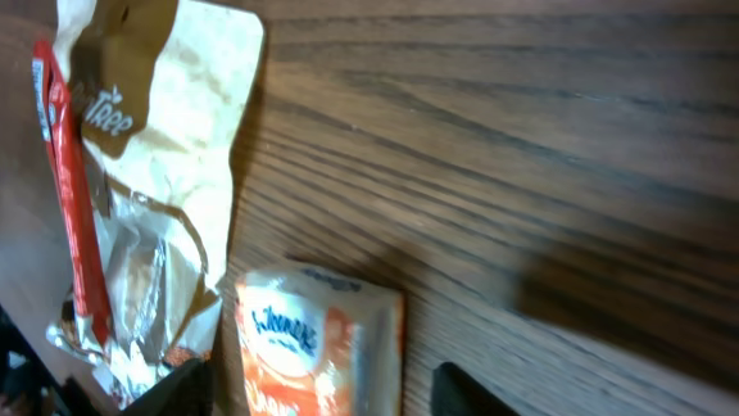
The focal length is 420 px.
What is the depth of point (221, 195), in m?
0.16
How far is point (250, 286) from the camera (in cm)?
13.6
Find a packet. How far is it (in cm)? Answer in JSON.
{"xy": [318, 319], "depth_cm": 11.6}
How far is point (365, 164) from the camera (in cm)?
12.3
